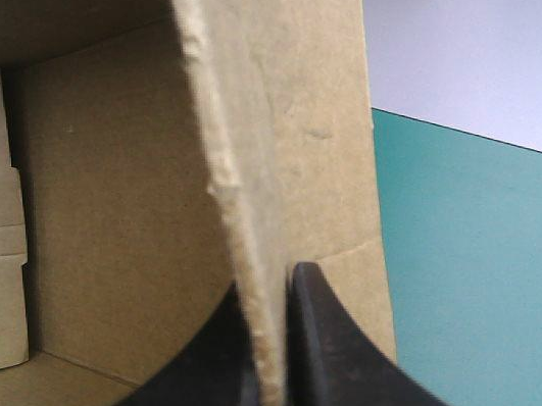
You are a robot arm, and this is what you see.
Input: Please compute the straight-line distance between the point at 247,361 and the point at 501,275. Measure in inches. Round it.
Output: about 18 in
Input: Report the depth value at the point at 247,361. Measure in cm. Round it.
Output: about 8 cm
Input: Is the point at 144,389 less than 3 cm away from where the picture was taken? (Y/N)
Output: N
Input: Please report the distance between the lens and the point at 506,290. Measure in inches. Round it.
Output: about 18 in
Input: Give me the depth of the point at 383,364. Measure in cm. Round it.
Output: about 8 cm
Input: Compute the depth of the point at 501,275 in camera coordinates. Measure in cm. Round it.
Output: about 47 cm
